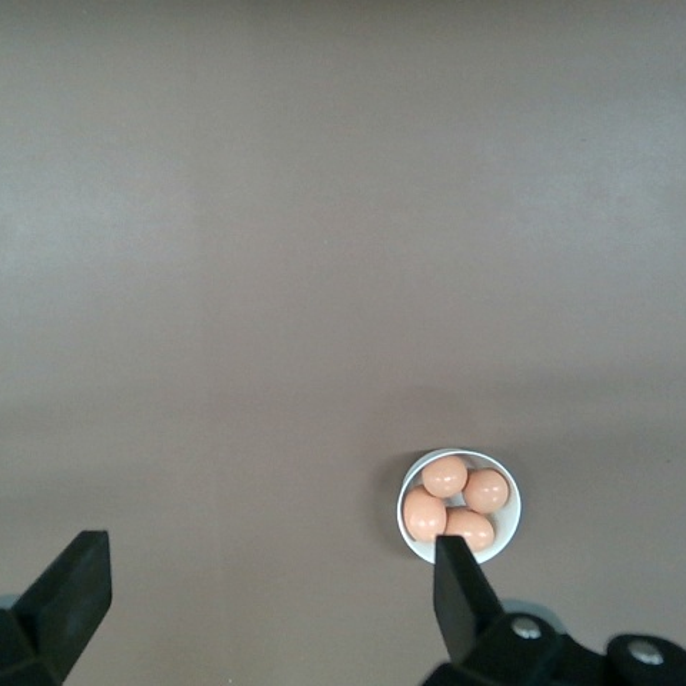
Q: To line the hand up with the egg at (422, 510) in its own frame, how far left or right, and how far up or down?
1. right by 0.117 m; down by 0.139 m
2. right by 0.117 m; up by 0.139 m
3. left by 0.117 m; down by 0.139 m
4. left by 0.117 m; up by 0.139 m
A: 1. right by 0.117 m; down by 0.139 m
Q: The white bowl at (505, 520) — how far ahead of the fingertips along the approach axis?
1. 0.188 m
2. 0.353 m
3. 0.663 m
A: 2. 0.353 m
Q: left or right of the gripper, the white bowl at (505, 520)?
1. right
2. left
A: 1. right
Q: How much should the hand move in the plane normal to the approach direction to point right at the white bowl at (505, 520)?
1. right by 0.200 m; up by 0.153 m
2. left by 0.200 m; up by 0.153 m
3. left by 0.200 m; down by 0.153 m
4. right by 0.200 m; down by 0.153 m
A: 4. right by 0.200 m; down by 0.153 m
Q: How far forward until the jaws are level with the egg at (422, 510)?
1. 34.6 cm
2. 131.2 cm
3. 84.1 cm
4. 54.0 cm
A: 1. 34.6 cm
